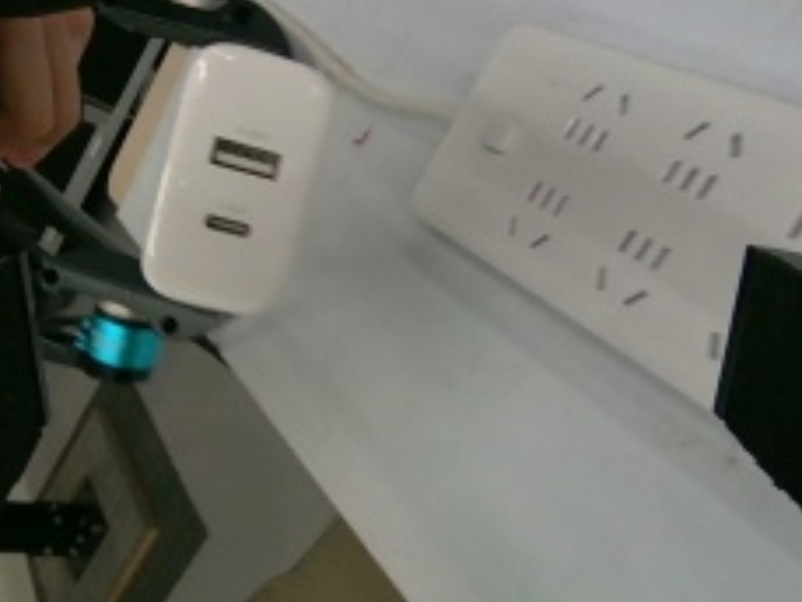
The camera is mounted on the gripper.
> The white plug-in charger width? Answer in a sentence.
The white plug-in charger is roughly 2.8 cm across.
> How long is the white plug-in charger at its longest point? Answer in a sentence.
The longest measurement of the white plug-in charger is around 5.0 cm.
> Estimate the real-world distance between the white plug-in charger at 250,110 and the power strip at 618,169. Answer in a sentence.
distance from the white plug-in charger at 250,110 to the power strip at 618,169 is roughly 15.9 cm
